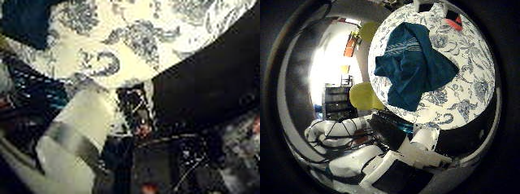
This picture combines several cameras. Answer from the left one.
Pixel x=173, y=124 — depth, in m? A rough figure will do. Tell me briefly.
Pixel x=173, y=124 sits 1.35 meters from the camera.

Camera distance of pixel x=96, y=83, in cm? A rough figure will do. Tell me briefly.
From the viewpoint of this photo, pixel x=96, y=83 is 28 centimeters away.

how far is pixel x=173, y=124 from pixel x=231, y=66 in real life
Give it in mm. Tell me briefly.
Going straight from pixel x=231, y=66 to pixel x=173, y=124 covers 727 millimeters.

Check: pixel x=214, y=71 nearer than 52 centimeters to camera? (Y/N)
N

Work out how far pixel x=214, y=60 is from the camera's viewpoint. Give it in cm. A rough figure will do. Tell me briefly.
From where the picture was taken, pixel x=214, y=60 is about 92 centimeters away.

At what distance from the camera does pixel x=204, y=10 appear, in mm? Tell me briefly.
The camera is separated from pixel x=204, y=10 by 155 millimeters.

